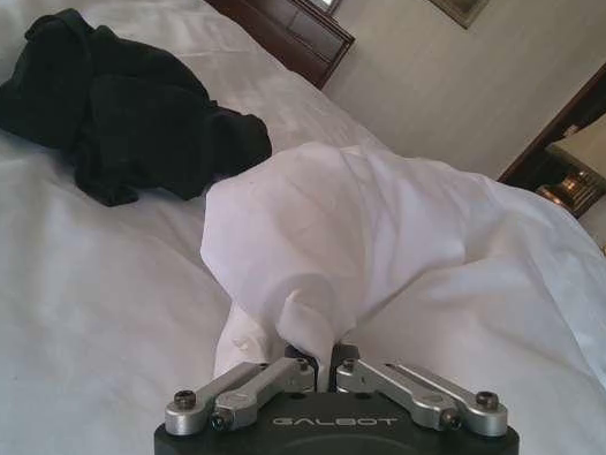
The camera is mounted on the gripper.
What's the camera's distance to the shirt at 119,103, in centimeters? 33.1
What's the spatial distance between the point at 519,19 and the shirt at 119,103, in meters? 3.676
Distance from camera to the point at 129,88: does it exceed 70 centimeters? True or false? False
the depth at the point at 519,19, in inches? 129.4
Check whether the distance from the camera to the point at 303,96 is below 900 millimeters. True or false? False
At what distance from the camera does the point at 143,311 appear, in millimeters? 241
